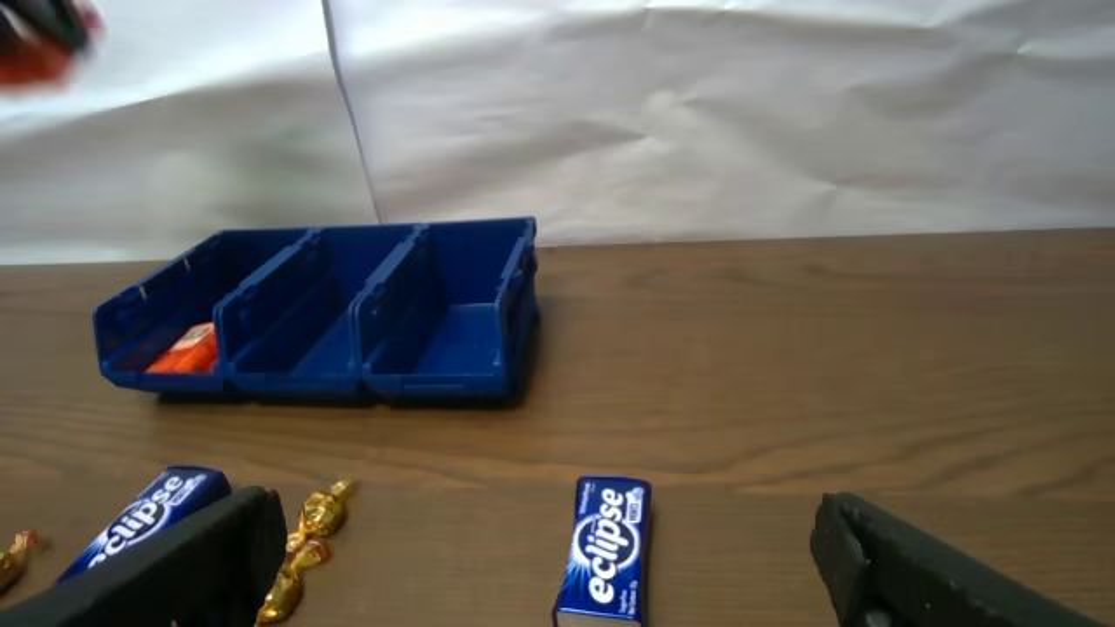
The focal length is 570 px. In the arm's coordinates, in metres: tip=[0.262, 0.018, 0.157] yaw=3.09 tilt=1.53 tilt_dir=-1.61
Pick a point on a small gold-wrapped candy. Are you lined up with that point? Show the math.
Small gold-wrapped candy: pixel (323, 507)
Going straight down, the gripper lands: below the picture
Gap right in the picture ≈ -0.148 m
Gap up in the picture ≈ 0.144 m
Picture right, in the arm's axes = (cos(yaw), sin(yaw)) = (cos(3.09), sin(3.09)) = (-0.999, 0.052)
Picture up, in the arm's axes = (-sin(yaw), cos(yaw)) = (-0.052, -0.999)
Move = gap right · picture right + gap up · picture up = -0.148 · (-0.999, 0.052) + 0.144 · (-0.052, -0.999) = (0.140, -0.152) m
Target = tip + move = (0.262, 0.018) + (0.140, -0.152) = (0.402, -0.134) m
Distance to move = √(0.140² + (-0.152)²) = 0.207 m
Lined up (within 0.02 m)? 0.207 ≥ 0.02, so no
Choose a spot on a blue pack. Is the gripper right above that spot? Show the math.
Blue pack: pixel (601, 598)
Going straight down, the gripper lands: below the picture
Gap right in the picture ≈ 0.004 m
Gap up in the picture ≈ 0.077 m
Picture right, in the arm's axes = (cos(yaw), sin(yaw)) = (cos(3.09), sin(3.09)) = (-0.999, 0.052)
Picture up, in the arm's axes = (-sin(yaw), cos(yaw)) = (-0.052, -0.999)
Move = gap right · picture right + gap up · picture up = 0.004 · (-0.999, 0.052) + 0.077 · (-0.052, -0.999) = (-0.008, -0.077) m
Target = tip + move = (0.262, 0.018) + (-0.008, -0.077) = (0.254, -0.059) m
Distance to move = √((-0.008)² + (-0.077)²) = 0.077 m
Lined up (within 0.02 m)? 0.077 ≥ 0.02, so no
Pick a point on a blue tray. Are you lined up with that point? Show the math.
Blue tray: pixel (358, 312)
Going straight down, the gripper lands: below the picture
Gap right in the picture ≈ -0.143 m
Gap up in the picture ≈ 0.247 m
Picture right, in the arm's axes = (cos(yaw), sin(yaw)) = (cos(3.09), sin(3.09)) = (-0.999, 0.052)
Picture up, in the arm's axes = (-sin(yaw), cos(yaw)) = (-0.052, -0.999)
Move = gap right · picture right + gap up · picture up = -0.143 · (-0.999, 0.052) + 0.247 · (-0.052, -0.999) = (0.130, -0.254) m
Target = tip + move = (0.262, 0.018) + (0.130, -0.254) = (0.392, -0.236) m
Distance to move = √(0.130² + (-0.254)²) = 0.285 m
Lined up (within 0.02 m)? 0.285 ≥ 0.02, so no
